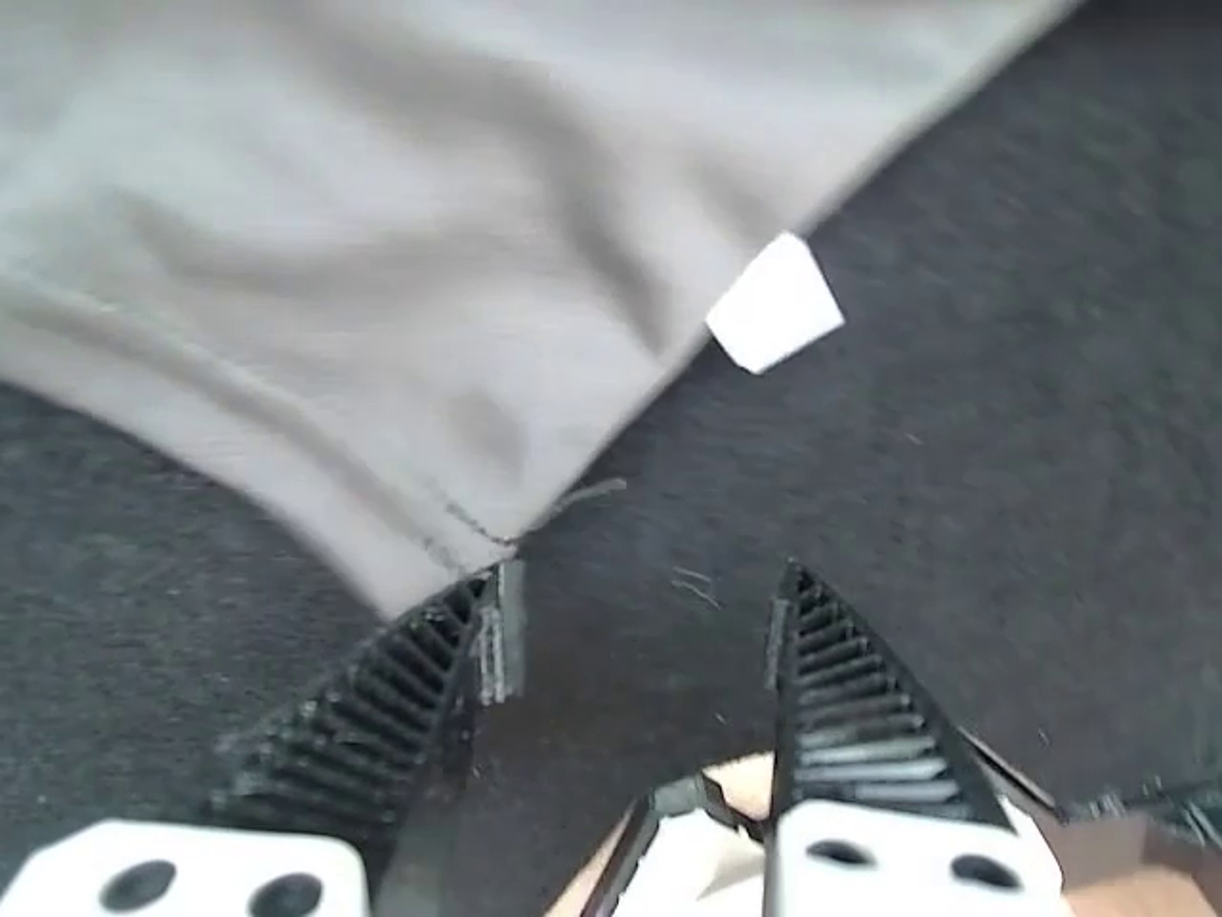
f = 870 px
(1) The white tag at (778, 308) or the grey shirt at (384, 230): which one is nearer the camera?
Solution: grey shirt
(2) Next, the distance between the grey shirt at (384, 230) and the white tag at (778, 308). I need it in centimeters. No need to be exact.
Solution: 8
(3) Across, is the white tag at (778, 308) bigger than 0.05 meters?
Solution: No.
